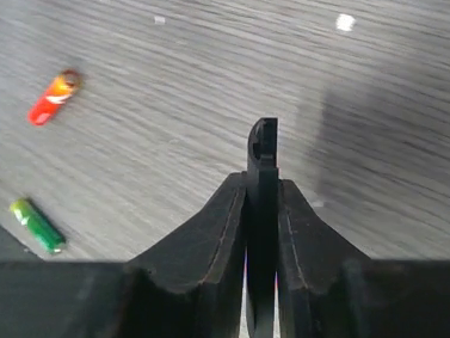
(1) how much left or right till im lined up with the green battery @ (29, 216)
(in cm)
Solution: 13.8 centimetres to the left
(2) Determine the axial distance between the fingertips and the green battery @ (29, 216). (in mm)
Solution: approx. 54 millimetres
